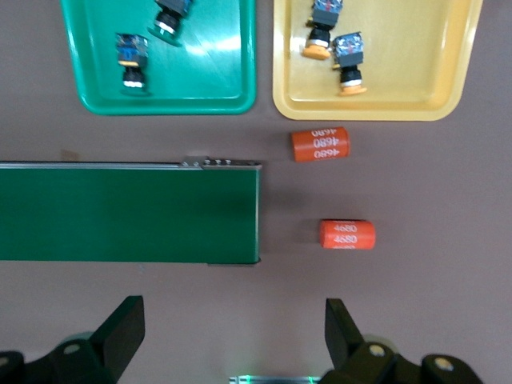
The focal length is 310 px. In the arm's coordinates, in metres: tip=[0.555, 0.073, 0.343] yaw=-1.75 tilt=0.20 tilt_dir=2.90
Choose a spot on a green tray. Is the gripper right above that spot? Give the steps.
Green tray: at (205, 76)
Where the gripper would land: (250, 173)
Gap right in the image ≈ -0.065 m
Gap up in the image ≈ 0.130 m
Image right, in the arm's axes = (cos(yaw), sin(yaw)) = (cos(-1.75), sin(-1.75)) = (-0.178, -0.984)
Image up, in the arm's axes = (-sin(yaw), cos(yaw)) = (0.984, -0.178)
Move = gap right × image right + gap up × image up = -0.065 × (-0.178, -0.984) + 0.130 × (0.984, -0.178) = (0.139, 0.041) m
New position = tip + move = (0.555, 0.073) + (0.139, 0.041) = (0.694, 0.114) m
Distance to move = √(0.139² + 0.041²) = 0.145 m
Lined up (within 0.02 m)? 0.145 ≥ 0.02, so no
